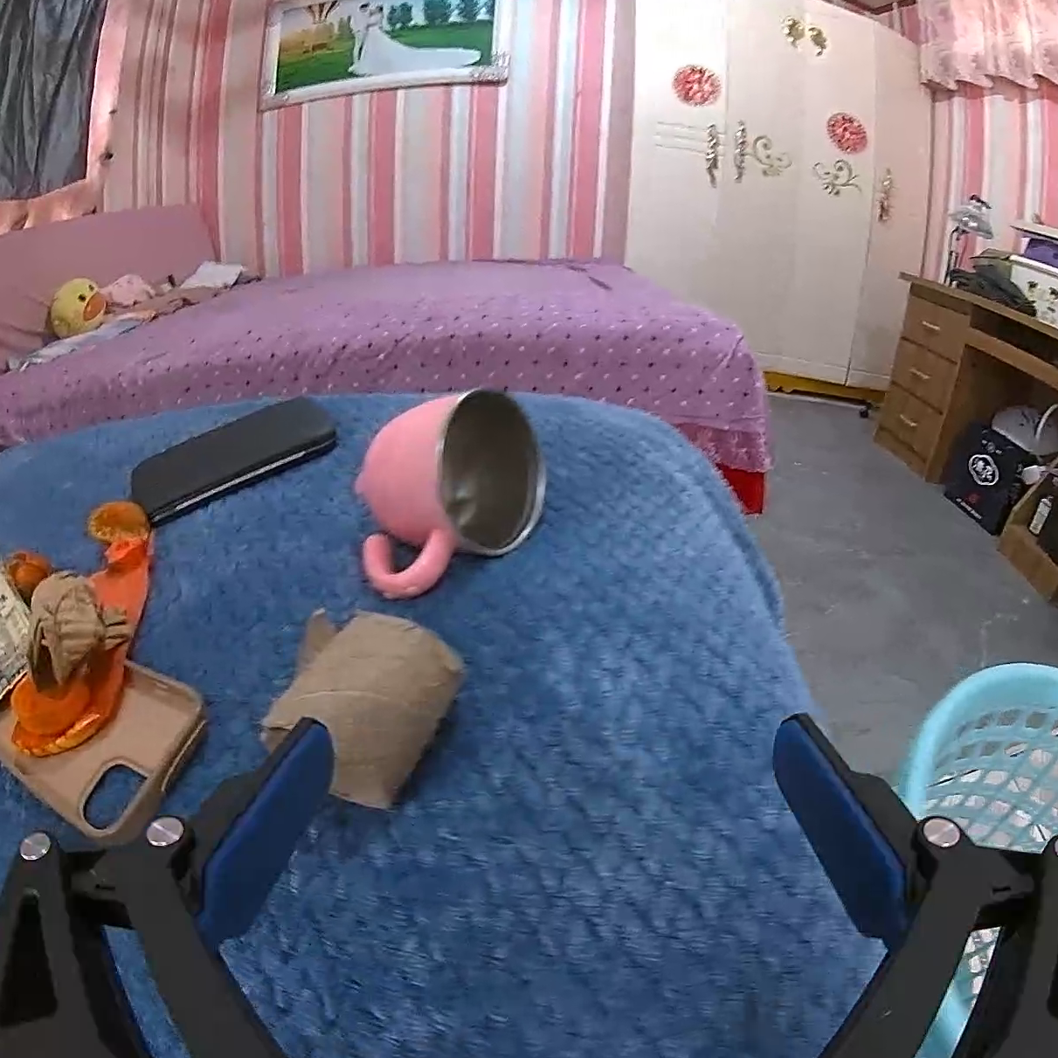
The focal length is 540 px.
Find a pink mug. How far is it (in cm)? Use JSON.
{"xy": [463, 446], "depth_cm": 27.8}
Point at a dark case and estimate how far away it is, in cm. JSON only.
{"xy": [293, 431], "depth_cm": 33.7}
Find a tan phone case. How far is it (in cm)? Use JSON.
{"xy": [153, 735], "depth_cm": 15.5}
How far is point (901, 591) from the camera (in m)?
1.09
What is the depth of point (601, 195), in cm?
233.0
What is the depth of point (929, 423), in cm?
159.8
